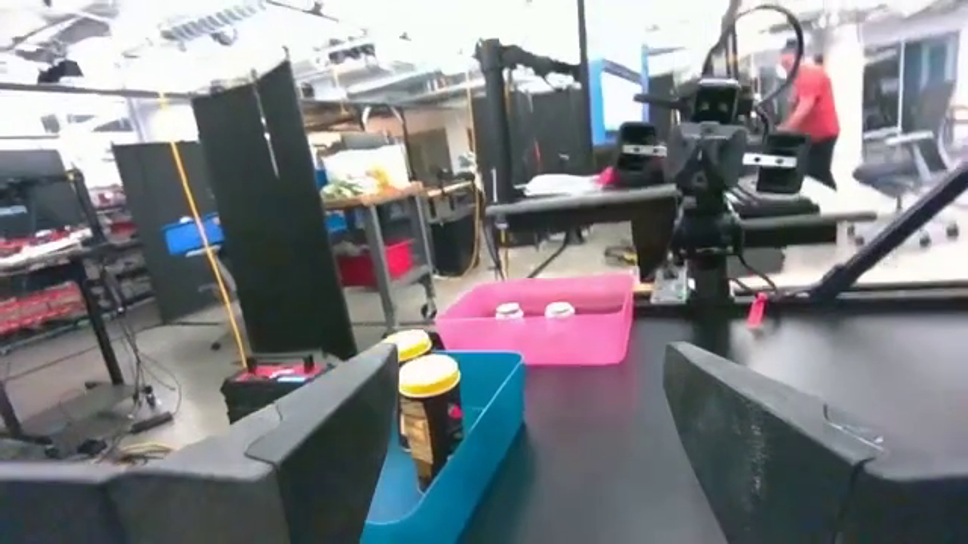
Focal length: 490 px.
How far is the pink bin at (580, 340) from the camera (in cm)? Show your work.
Physical span ≈ 24.9 cm
Opposite edges: (437, 319), (631, 319)
Apparent span = 631 - 437 = 194 px
Depth = focal length * physical span / apparent span = 490 * 24.9 / 194 = 62.9 cm
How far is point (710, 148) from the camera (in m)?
0.455
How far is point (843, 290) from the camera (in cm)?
66.0
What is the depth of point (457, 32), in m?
4.678
